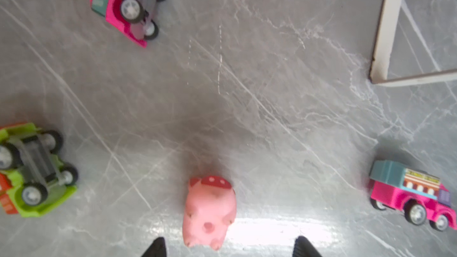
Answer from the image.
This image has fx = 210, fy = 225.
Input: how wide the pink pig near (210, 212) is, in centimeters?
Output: Around 2.9 centimetres
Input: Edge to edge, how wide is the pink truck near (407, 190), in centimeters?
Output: Around 3.0 centimetres
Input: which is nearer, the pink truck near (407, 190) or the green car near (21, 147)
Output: The green car
